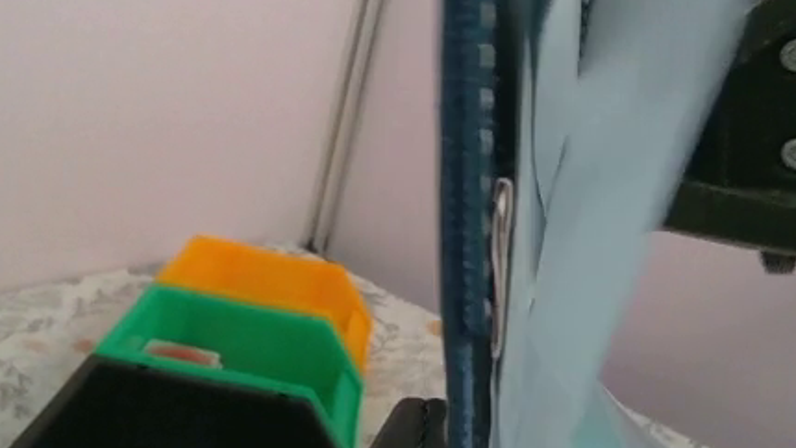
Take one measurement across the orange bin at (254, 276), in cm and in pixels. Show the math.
Physical size ≈ 17.6 cm
Edges: (187, 246), (370, 327)
Size in the image = √((370 - 187)² + (327 - 246)²) = 200 px
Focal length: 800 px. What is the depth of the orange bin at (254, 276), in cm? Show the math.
Distance from the camera = focal length × physical size / size in the image = 800 × 17.6 / 200 = 70.4 cm
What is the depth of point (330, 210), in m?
1.04
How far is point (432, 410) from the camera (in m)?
0.09
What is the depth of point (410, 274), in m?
0.99
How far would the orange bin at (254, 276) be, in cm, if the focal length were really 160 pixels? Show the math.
Distance from the camera = focal length × physical size / size in the image = 160 × 17.6 / 200 = 14.1 cm
